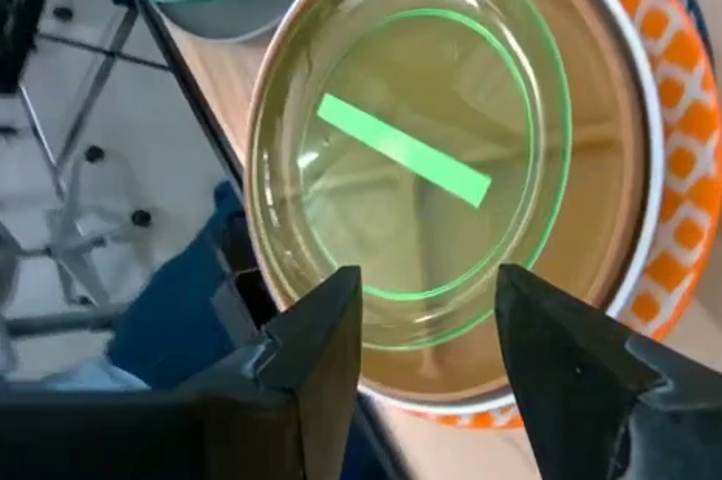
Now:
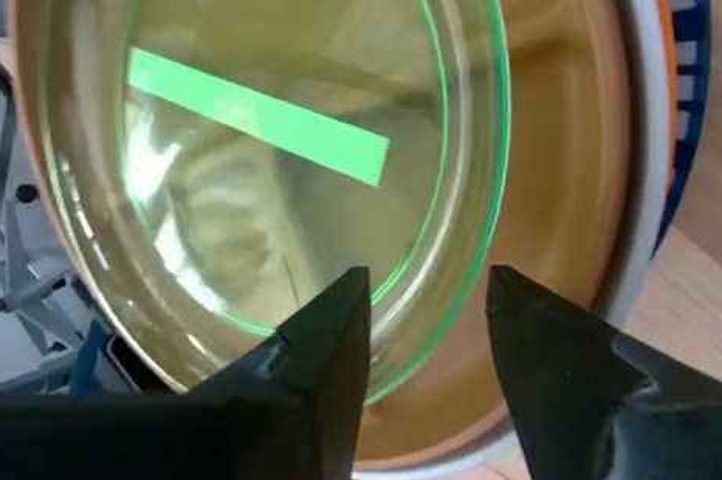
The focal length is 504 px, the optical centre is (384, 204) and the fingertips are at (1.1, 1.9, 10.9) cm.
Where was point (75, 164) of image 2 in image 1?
[271, 158]
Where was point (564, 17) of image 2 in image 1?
[614, 130]
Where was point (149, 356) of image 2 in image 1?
[289, 288]
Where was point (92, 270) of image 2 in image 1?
[265, 225]
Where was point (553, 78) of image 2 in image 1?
[604, 163]
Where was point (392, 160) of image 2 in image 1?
[490, 194]
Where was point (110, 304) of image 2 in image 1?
[274, 251]
